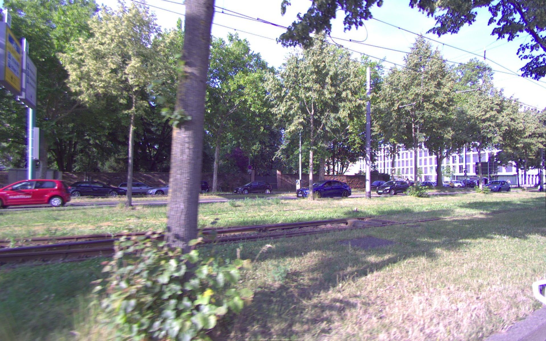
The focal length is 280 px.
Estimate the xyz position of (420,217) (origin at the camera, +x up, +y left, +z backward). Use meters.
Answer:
(-1.44, -4.82, -9.30)

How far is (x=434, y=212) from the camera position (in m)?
10.5

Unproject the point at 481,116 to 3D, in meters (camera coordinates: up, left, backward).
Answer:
(5.56, -21.38, -29.02)

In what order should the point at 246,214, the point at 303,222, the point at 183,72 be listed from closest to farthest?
the point at 183,72 → the point at 303,222 → the point at 246,214

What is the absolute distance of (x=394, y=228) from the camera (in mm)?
7473

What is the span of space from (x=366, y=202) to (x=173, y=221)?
10220 mm

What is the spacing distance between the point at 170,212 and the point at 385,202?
1061 cm

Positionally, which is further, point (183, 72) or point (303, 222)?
point (303, 222)

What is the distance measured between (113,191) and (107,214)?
50.8 feet

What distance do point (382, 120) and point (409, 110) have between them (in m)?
2.57

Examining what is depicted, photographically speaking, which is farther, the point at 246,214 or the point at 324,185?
the point at 324,185

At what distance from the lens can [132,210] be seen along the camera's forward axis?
35.7 feet

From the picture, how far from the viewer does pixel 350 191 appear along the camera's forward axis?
21940mm

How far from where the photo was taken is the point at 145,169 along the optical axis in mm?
35950

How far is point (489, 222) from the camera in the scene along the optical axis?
339 inches

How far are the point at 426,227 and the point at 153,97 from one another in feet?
24.6

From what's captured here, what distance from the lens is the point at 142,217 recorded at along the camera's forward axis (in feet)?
28.8

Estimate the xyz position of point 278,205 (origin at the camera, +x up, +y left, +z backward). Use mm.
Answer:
(-1493, -148, -13276)

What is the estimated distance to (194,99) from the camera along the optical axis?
2385 mm

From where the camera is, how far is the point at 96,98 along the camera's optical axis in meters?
12.7

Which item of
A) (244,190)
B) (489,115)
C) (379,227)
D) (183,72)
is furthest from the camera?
(489,115)

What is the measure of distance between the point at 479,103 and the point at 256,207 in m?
24.2

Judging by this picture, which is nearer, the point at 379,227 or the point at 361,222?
the point at 379,227
